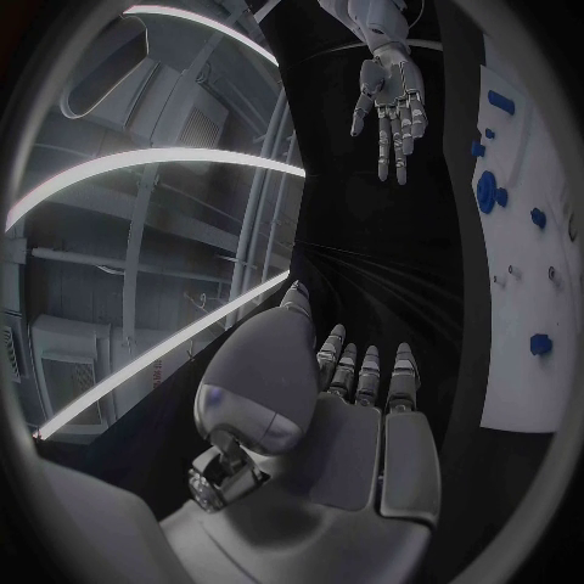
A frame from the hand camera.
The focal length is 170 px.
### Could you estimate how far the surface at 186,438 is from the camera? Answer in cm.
51.8 centimeters.

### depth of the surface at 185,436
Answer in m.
0.524 meters.

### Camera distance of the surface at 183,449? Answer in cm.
47.8 centimeters.

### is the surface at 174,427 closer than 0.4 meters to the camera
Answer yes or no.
No.

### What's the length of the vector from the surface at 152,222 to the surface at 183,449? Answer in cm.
182.1 centimeters.

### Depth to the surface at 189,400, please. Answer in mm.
658 millimeters.

